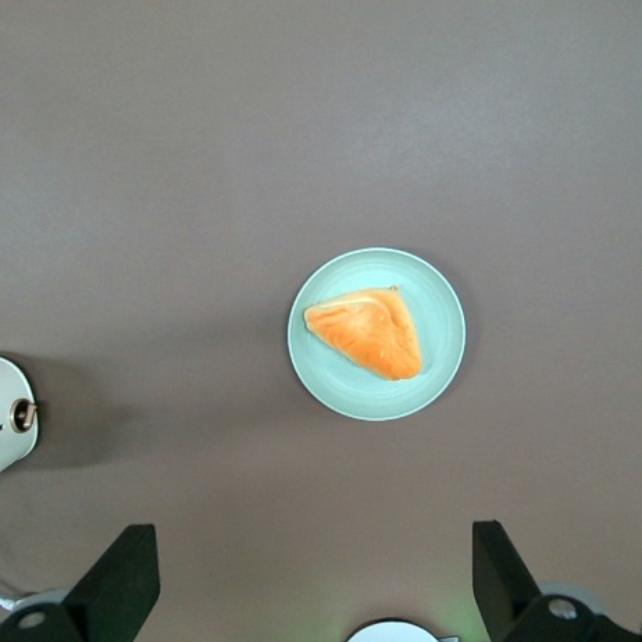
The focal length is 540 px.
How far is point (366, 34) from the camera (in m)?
0.560
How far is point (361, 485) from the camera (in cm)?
67.1
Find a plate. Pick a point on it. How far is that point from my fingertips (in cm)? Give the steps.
Where the fingertips would meet: at (320, 518), depth ≈ 15.5 cm
Plate: at (439, 335), depth ≈ 61.8 cm
Forward = object depth - fingertip depth = 61.8 - 15.5 = 46.3 cm
Right of the fingertips ≈ 10.9 cm
Down from the fingertips ≈ -5.2 cm
Straight-line distance = √(forward² + right² + down²) = √(46.3² + 10.9² + (-5.2)²) = 47.8 cm
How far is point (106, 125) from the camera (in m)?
0.581
